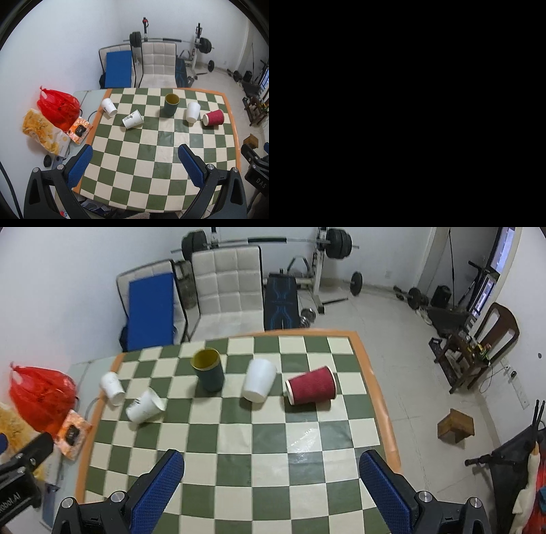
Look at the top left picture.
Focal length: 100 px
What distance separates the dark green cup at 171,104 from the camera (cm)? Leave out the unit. 43.9
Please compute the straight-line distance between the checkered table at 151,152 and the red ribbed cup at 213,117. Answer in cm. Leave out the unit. 35.3
